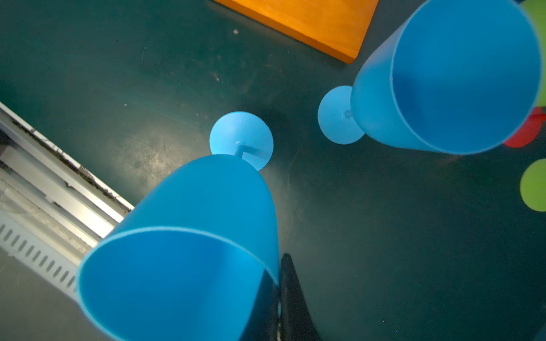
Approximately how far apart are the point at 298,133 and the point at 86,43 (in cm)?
29.7

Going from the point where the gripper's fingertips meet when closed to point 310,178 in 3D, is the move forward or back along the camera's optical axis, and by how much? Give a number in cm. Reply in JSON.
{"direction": "forward", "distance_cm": 17.8}

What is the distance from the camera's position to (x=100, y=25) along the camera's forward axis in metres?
0.247

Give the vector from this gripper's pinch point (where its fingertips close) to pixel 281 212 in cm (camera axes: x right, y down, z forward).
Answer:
(1.1, 2.3, 18.0)

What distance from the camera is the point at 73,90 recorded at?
251 millimetres

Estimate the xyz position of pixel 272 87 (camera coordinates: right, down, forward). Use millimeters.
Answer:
(-3, -89, 261)

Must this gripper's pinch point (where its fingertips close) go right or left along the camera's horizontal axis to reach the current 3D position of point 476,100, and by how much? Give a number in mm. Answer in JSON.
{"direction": "right", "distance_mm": 134}

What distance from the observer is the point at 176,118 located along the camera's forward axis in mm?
259

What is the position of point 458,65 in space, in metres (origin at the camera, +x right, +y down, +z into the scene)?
(0.130, -0.060, 0.135)

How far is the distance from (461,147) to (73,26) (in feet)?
1.376

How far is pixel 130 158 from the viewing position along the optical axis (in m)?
0.261

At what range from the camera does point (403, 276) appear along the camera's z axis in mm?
289

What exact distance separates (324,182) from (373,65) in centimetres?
17.4

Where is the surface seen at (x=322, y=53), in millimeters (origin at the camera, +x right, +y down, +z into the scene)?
(65, -131, 261)

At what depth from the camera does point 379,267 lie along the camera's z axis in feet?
0.940

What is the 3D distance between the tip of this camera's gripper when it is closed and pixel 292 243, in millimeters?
198

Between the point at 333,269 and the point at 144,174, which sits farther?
the point at 333,269

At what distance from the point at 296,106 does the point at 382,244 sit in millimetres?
228

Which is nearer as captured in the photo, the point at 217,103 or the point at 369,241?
the point at 217,103

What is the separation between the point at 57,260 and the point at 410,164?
1.671 feet

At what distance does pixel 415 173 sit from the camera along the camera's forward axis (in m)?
0.280

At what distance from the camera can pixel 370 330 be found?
292 mm

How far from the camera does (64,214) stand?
0.865 ft

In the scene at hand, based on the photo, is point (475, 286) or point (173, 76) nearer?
point (173, 76)

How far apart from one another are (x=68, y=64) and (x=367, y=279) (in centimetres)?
49.7
